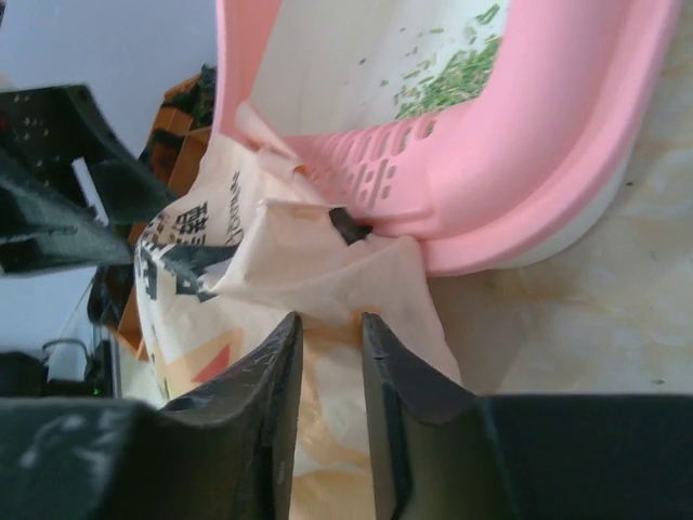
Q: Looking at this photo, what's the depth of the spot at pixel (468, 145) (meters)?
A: 0.138 meters.
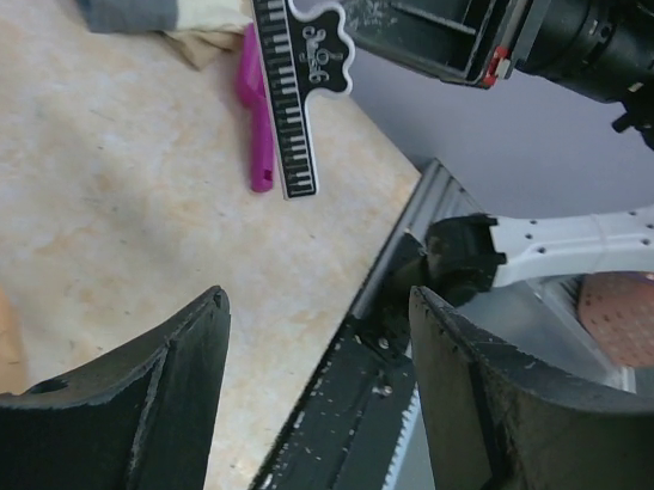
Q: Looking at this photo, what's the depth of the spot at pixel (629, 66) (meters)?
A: 0.275 meters.
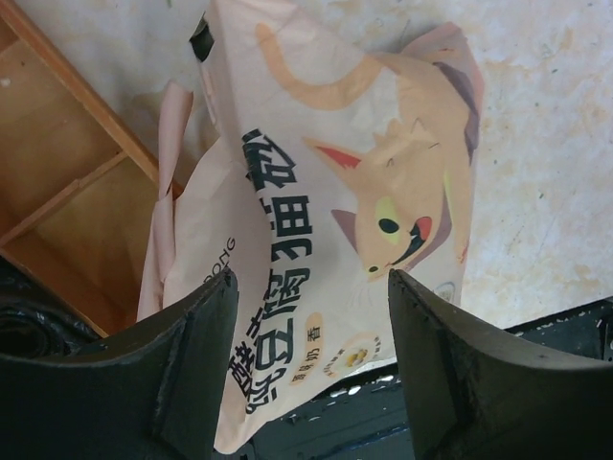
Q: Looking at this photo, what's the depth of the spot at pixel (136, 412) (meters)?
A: 0.066 meters.
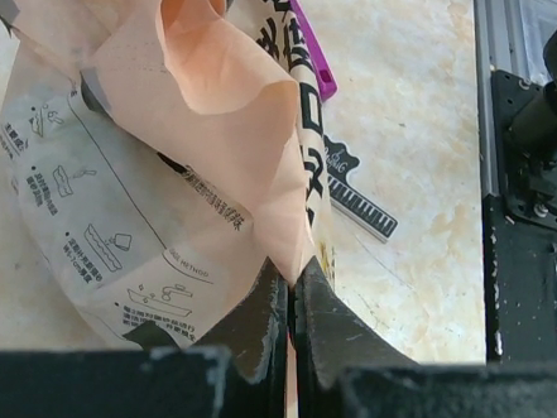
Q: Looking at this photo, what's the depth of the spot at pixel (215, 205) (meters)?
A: 0.171 meters.
